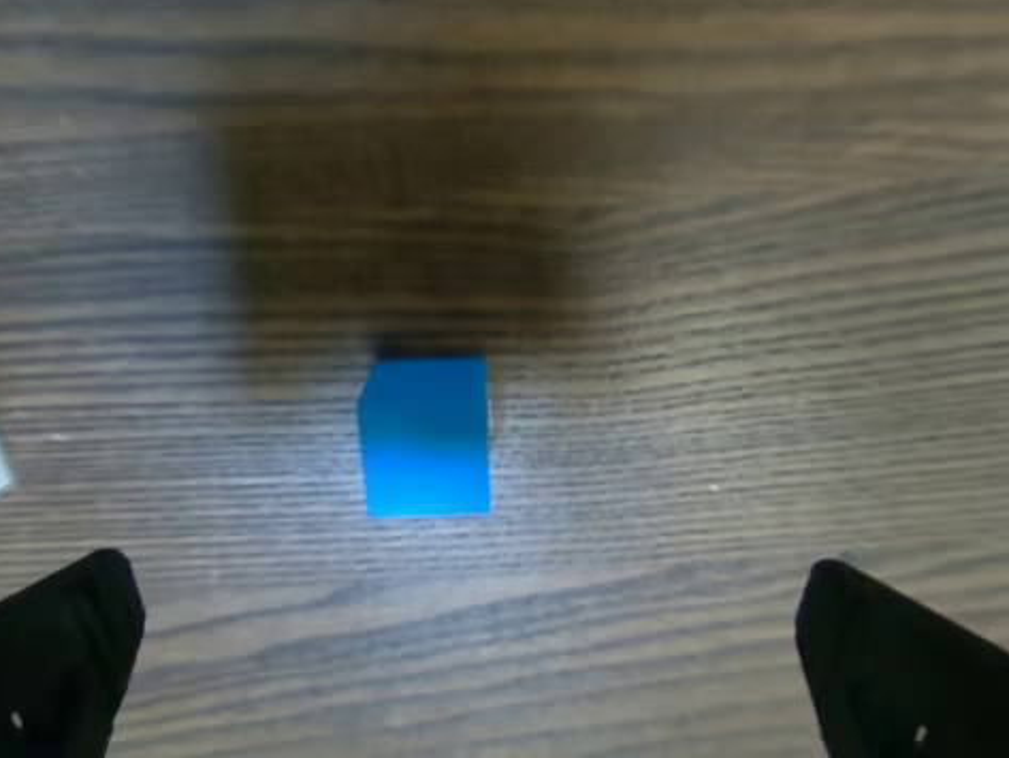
Set the gripper width for the smooth blue cube at pixel (x=423, y=398): how wide is it in centimetres?
Answer: 2.5 cm
Need depth of the smooth blue cube at pixel (x=423, y=398) from the camera.
Options: 14.0 cm | 21.6 cm
Answer: 14.0 cm
